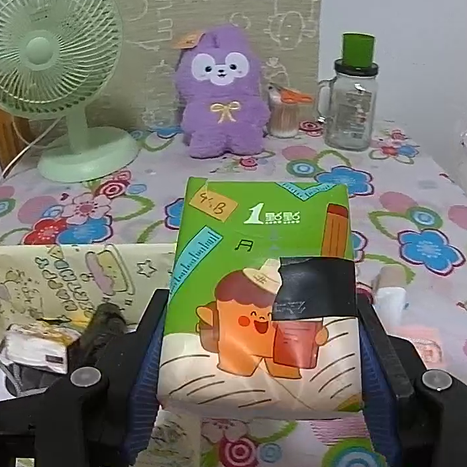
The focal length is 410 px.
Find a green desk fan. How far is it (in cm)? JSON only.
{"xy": [45, 26], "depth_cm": 41.5}
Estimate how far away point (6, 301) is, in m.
0.301
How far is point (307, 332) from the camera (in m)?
0.097
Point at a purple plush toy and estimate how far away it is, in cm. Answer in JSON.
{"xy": [218, 73], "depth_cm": 61.1}
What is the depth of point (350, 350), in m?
0.094
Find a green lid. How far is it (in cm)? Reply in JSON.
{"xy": [358, 47], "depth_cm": 58.1}
